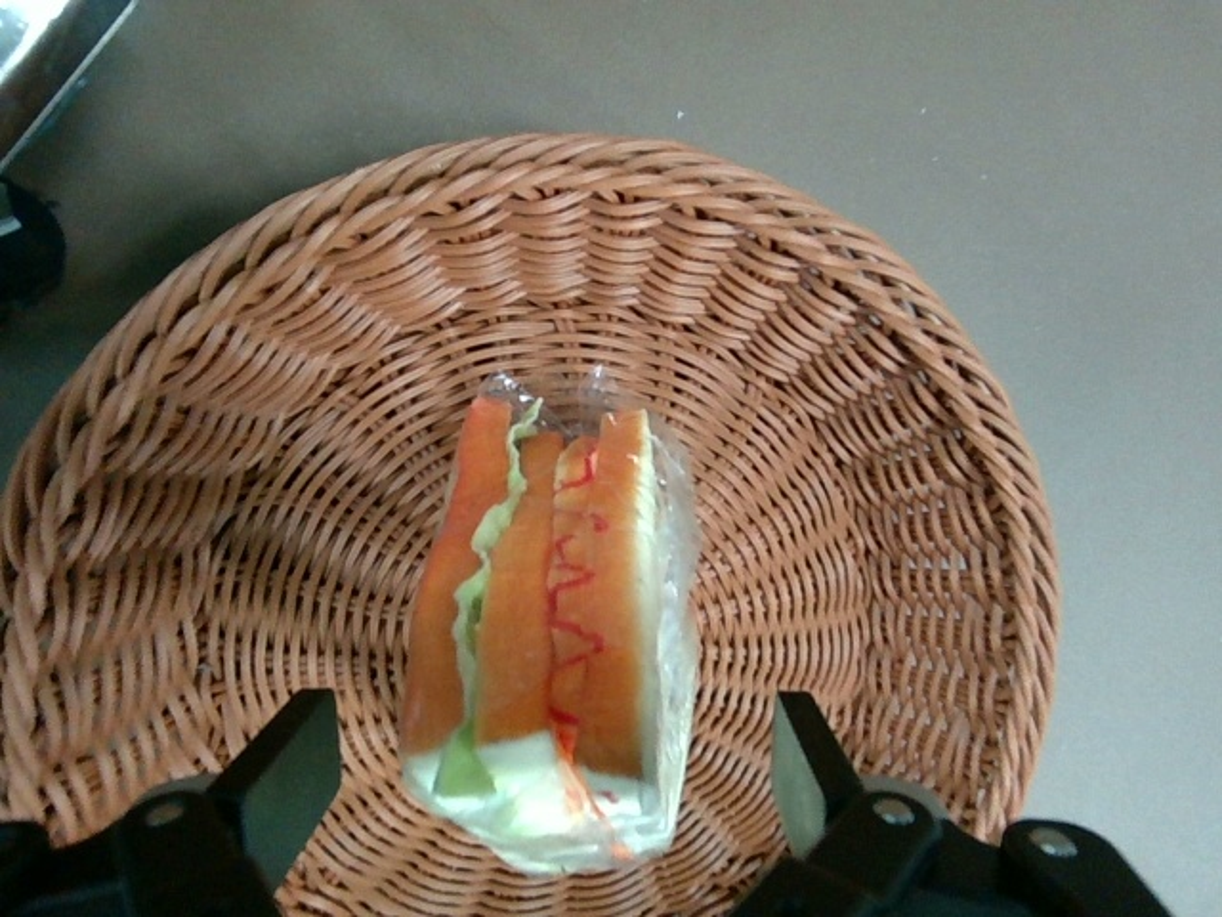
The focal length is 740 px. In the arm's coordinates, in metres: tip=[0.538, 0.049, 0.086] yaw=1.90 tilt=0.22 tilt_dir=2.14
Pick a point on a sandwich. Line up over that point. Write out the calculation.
Sandwich: at (554, 631)
Going straight down, the gripper lands at: (561, 705)
Error right in the image ≈ -0.005 m
Error up in the image ≈ 0.027 m
Image right, in the arm's axes = (cos(yaw), sin(yaw)) = (cos(1.90), sin(1.90)) = (-0.323, 0.946)
Image up, in the arm's axes = (-sin(yaw), cos(yaw)) = (-0.946, -0.323)
Move = error right × image right + error up × image up = -0.005 × (-0.323, 0.946) + 0.027 × (-0.946, -0.323) = (-0.024, -0.013) m
New position = tip + move = (0.538, 0.049) + (-0.024, -0.013) = (0.514, 0.036) m
Length of the move = √((-0.024)² + (-0.013)²) = 0.027 m
Already lined up (within 0.02 m)? 0.027 ≥ 0.02, so no
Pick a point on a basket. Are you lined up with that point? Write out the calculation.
Basket: at (230, 476)
Going straight down, the gripper lands at: (561, 705)
Error right in the image ≈ -0.084 m
Error up in the image ≈ 0.046 m
Image right, in the arm's axes = (cos(yaw), sin(yaw)) = (cos(1.90), sin(1.90)) = (-0.323, 0.946)
Image up, in the arm's axes = (-sin(yaw), cos(yaw)) = (-0.946, -0.323)
Move = error right × image right + error up × image up = -0.084 × (-0.323, 0.946) + 0.046 × (-0.946, -0.323) = (-0.016, -0.094) m
New position = tip + move = (0.538, 0.049) + (-0.016, -0.094) = (0.522, -0.045) m
Length of the move = √((-0.016)² + (-0.094)²) = 0.095 m
Lined up (within 0.02 m)? 0.095 ≥ 0.02, so no
